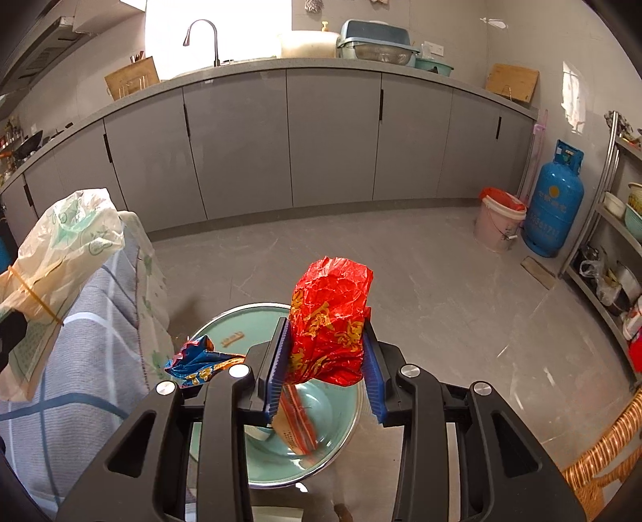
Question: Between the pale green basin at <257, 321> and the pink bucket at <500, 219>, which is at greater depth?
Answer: The pink bucket

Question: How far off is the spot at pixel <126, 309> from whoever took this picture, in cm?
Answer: Roughly 26.0 centimetres

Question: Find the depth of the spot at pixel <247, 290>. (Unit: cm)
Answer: Roughly 88.3 centimetres

